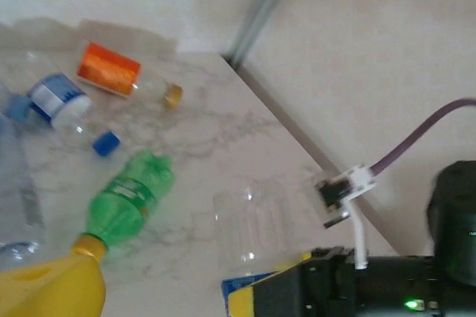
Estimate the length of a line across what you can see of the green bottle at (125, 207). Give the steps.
Real size ≈ 5.5 cm
Edge pixels: (102, 191), (144, 222)
Apparent size = √((144 - 102)² + (222 - 191)²) = 52 px
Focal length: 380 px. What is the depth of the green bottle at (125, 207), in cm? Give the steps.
Depth = focal length × real size / apparent size = 380 × 5.5 / 52 = 40.2 cm
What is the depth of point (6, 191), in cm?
35.7
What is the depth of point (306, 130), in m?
0.842
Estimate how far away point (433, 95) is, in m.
0.662
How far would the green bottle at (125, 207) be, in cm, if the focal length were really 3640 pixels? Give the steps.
Depth = focal length × real size / apparent size = 3640 × 5.5 / 52 = 385.0 cm
